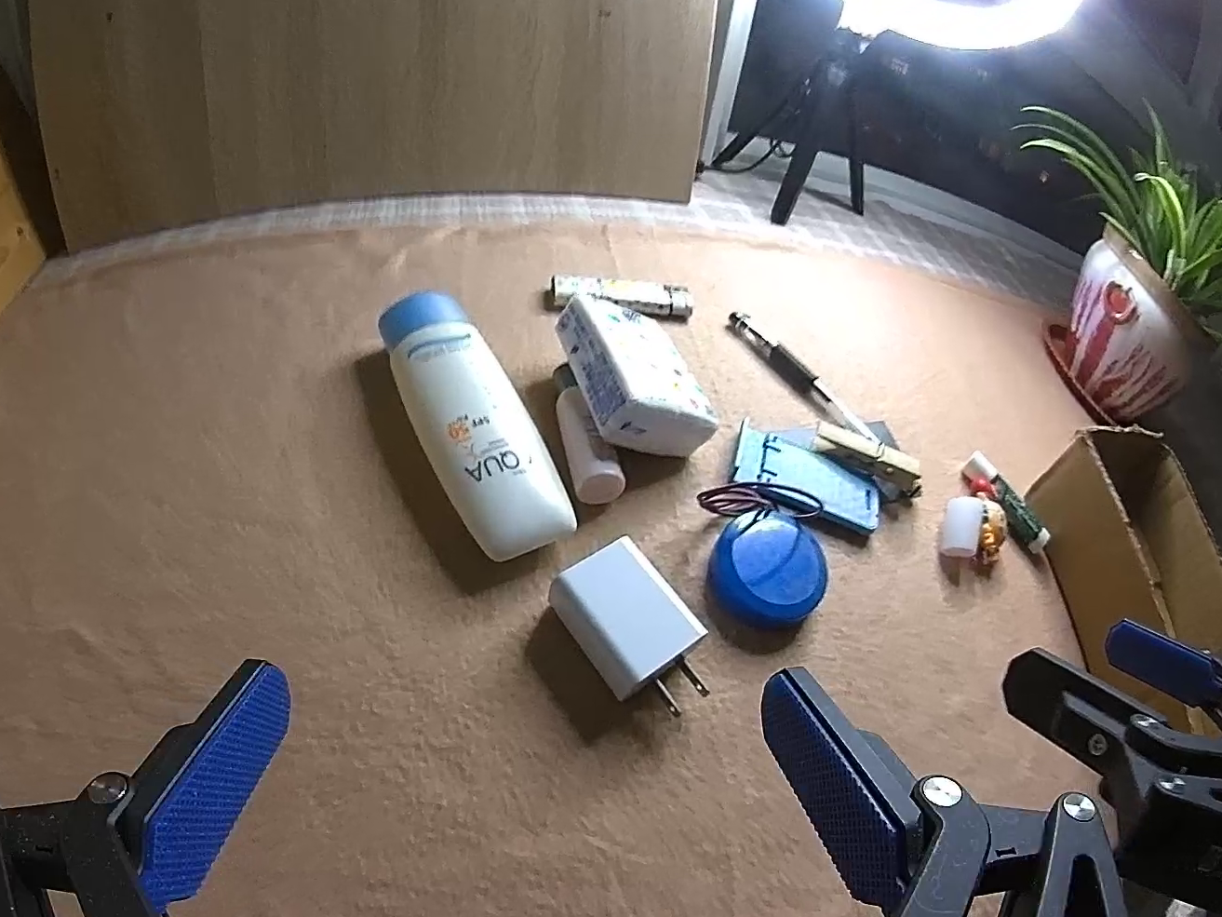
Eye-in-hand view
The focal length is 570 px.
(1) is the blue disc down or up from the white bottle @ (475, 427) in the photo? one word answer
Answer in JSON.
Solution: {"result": "down"}
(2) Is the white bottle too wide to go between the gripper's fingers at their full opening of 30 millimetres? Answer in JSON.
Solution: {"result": true}
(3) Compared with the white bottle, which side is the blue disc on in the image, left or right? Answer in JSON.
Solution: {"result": "right"}
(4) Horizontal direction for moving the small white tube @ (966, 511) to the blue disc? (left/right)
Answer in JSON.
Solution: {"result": "left"}
